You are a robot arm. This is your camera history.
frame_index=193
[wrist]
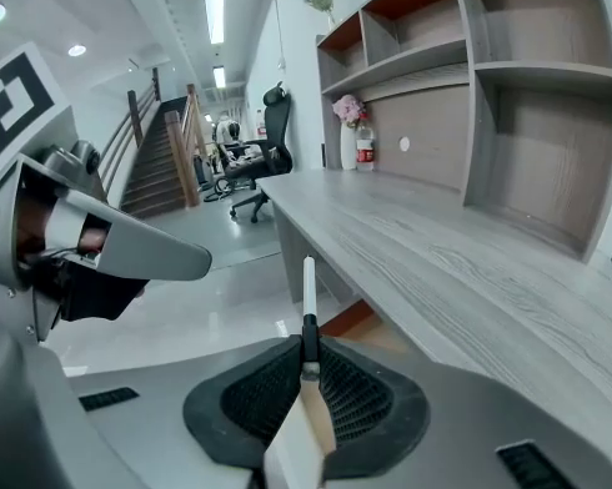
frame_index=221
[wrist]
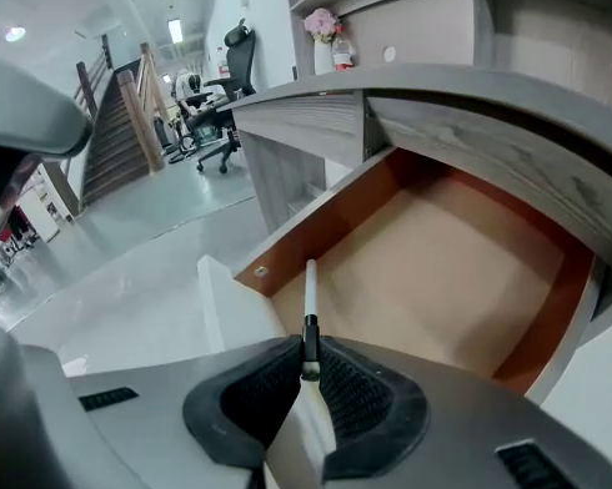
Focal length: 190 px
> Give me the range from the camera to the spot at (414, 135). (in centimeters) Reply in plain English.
From the viewpoint of this photo, the spot at (414, 135) is 11.9 cm away.
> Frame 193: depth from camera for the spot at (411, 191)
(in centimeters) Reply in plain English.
The spot at (411, 191) is at a depth of 41.6 cm.
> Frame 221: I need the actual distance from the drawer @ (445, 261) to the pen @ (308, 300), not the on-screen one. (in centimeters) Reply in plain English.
As the crow flies, the drawer @ (445, 261) to the pen @ (308, 300) is 11.5 cm.
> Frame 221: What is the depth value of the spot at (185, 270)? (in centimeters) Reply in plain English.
The depth of the spot at (185, 270) is 90.8 cm.
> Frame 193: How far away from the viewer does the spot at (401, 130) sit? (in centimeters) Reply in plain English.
The z-distance from the camera to the spot at (401, 130) is 53.5 cm.
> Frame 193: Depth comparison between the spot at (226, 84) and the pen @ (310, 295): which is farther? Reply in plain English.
Of the spot at (226, 84) and the pen @ (310, 295), the camera is farther from the spot at (226, 84).
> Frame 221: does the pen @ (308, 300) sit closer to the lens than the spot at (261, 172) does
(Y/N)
Y
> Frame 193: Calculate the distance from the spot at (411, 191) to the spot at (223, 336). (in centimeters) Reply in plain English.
From the spot at (411, 191) to the spot at (223, 336) it is 105.0 cm.
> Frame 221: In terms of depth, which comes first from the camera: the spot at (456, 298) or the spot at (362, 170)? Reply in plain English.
Of the spot at (456, 298) and the spot at (362, 170), the shallower in depth is the spot at (456, 298).
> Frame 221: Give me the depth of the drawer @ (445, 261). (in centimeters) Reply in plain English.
In camera coordinates, the drawer @ (445, 261) has a depth of 13.4 cm.
